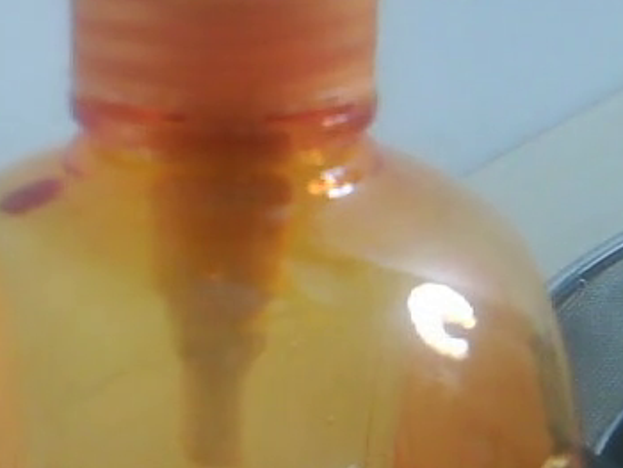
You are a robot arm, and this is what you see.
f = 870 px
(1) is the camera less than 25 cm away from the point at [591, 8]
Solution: No
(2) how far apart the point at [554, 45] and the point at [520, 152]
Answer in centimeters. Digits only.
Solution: 6.6
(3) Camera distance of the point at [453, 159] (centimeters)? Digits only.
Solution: 55.3
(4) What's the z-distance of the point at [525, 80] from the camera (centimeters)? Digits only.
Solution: 55.1
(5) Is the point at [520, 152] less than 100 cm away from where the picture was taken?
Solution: Yes
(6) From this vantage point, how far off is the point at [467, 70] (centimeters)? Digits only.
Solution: 53.2
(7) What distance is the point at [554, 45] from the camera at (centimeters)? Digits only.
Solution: 55.0
